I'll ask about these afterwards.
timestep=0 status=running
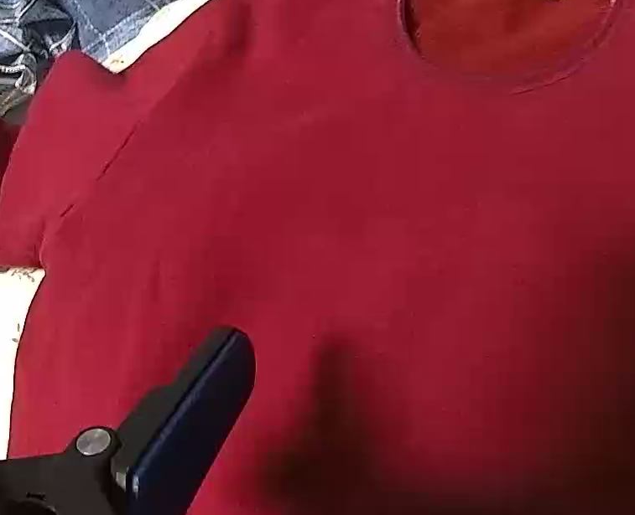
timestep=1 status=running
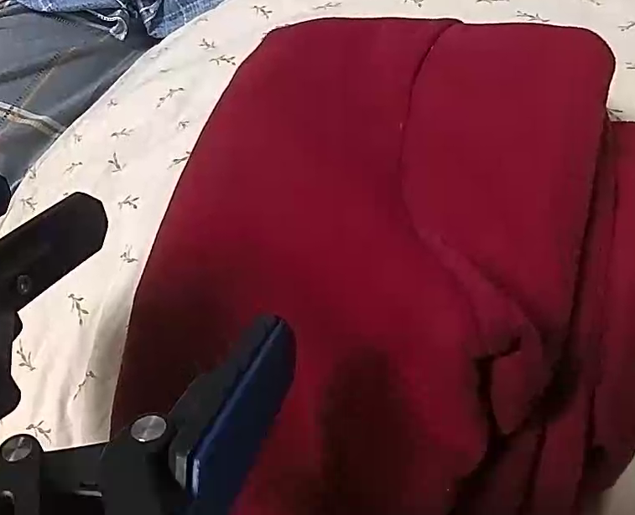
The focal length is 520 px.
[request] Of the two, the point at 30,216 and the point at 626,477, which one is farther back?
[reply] the point at 30,216
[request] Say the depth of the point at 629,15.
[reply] 27.0 centimeters
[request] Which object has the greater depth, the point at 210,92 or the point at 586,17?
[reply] the point at 210,92
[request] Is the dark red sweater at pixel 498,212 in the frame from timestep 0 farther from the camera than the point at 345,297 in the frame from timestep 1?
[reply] no
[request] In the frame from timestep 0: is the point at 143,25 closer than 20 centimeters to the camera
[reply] no
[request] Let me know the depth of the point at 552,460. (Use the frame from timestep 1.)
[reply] 13.0 centimeters
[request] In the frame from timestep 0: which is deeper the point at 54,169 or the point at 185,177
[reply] the point at 54,169
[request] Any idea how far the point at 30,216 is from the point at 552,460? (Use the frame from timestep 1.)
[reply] 36.9 centimeters
